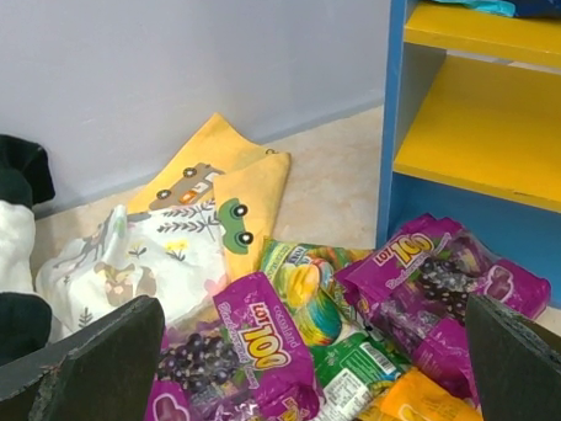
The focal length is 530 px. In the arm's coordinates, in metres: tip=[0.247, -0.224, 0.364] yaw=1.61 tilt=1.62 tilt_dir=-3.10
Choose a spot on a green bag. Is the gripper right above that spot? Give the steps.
Green bag: at (310, 296)
Where the gripper would land: below the image
Gap right in the image ≈ -0.018 m
Gap up in the image ≈ 0.240 m
Image right, in the arm's axes = (cos(yaw), sin(yaw)) = (cos(1.61), sin(1.61)) = (-0.039, 0.999)
Image up, in the arm's axes = (-sin(yaw), cos(yaw)) = (-0.999, -0.039)
Move = gap right · image right + gap up · image up = -0.018 · (-0.039, 0.999) + 0.240 · (-0.999, -0.039) = (-0.239, -0.027) m
Goal = tip + move = (0.247, -0.224) + (-0.239, -0.027) = (0.008, -0.251) m
Length of the move = √((-0.239)² + (-0.027)²) = 0.241 m
Lined up (within 0.02 m)? 0.241 ≥ 0.02, so no
